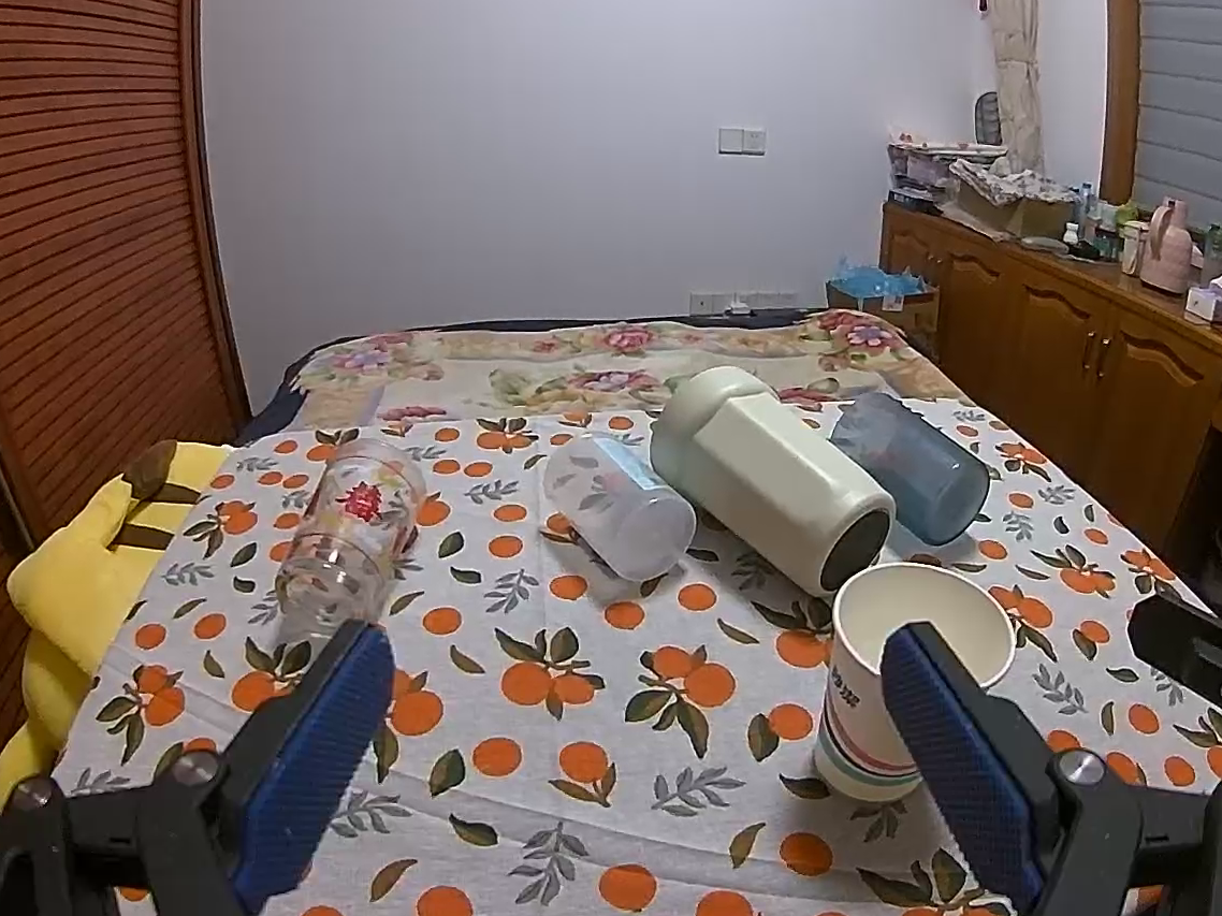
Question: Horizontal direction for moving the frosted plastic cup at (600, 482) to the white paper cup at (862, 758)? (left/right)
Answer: Right.

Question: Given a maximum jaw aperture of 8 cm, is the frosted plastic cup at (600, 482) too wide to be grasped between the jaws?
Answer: No.

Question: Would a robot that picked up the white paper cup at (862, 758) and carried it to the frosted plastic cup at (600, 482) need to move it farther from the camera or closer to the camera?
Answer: Farther.

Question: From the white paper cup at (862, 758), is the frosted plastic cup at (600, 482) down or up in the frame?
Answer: Up.

